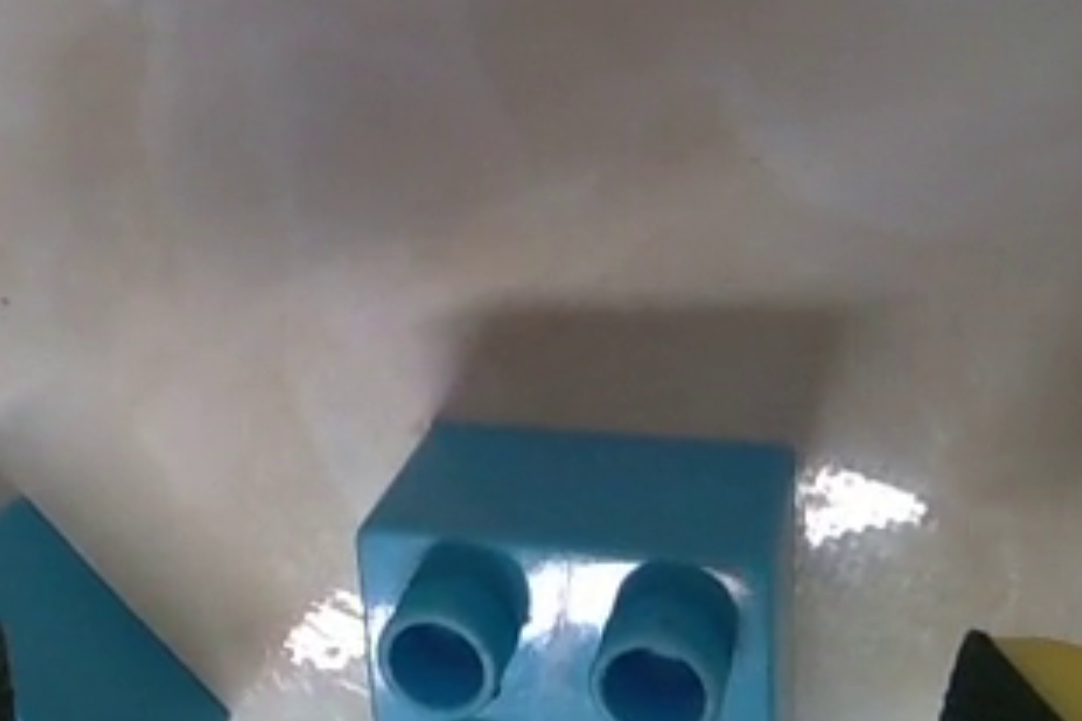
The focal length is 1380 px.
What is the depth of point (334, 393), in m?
0.125
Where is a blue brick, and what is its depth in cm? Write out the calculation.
Pixel: (576, 593)
Opposite edges: (376, 717), (782, 717)
Span in pixels = 782 − 376 = 406 px
Actual span ≈ 3.1 cm
Depth = focal length × actual span ÷ span in pixels = 1380 × 3.1 ÷ 406 = 10.5 cm
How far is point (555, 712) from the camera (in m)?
0.105
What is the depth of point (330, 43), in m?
0.115
